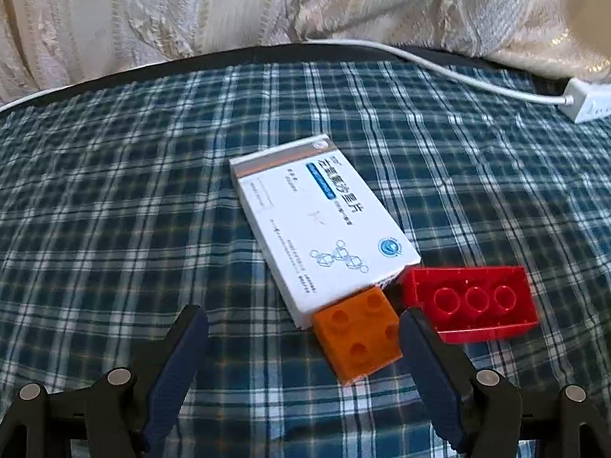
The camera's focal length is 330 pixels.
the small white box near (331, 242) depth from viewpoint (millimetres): 153
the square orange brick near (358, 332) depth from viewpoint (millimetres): 127
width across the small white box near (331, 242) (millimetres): 64
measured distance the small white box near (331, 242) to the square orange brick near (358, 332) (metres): 0.044
